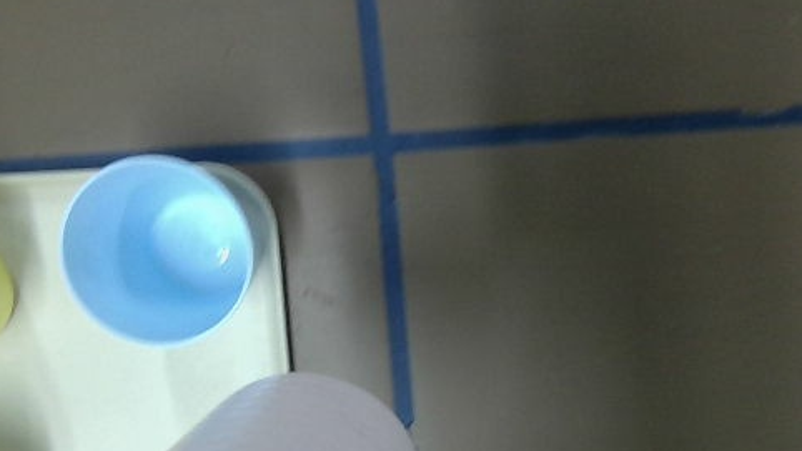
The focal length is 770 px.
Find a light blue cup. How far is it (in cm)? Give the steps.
Location: (157, 237)
Endpoints: (88, 180), (226, 318)
Size in the image = sqrt((226 - 88)^2 + (318 - 180)^2) = 195 px
True size ≈ 8.1 cm
Depth = focal length * true size / size in the image = 770 * 8.1 / 195 = 32.0 cm
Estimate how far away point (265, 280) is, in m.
0.36
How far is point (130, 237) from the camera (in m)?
0.34
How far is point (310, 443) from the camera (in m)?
0.14
